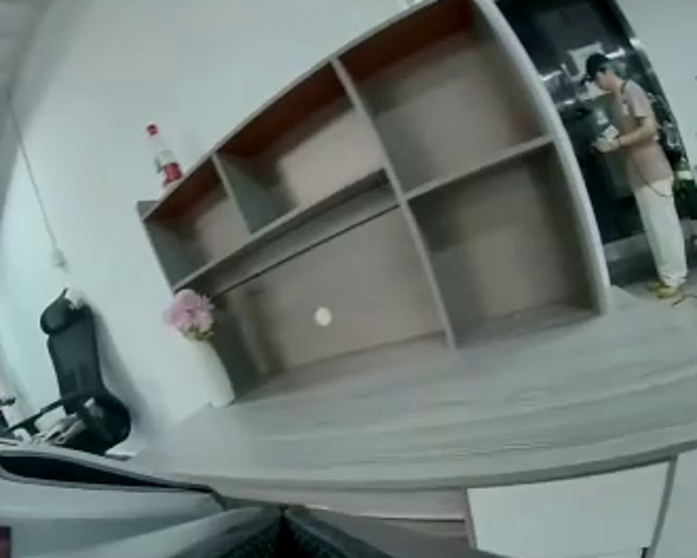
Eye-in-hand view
How far is the pale panel located at column 562, row 516 from me, looking through this camera? Measure in cm.
~24.1 centimeters
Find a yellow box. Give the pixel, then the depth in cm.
I can't find the yellow box in this picture.
